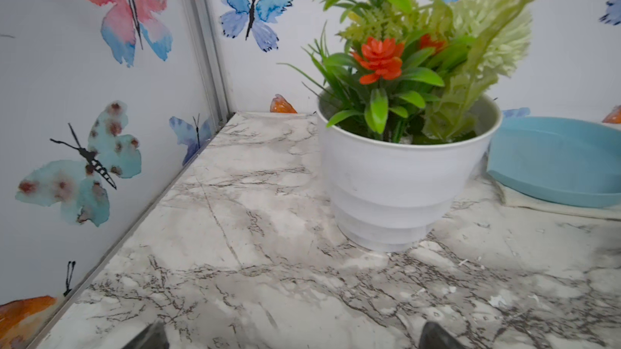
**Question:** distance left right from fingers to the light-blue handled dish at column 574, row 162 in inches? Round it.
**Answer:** right 13

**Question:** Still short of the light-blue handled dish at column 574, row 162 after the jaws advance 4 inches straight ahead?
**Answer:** yes

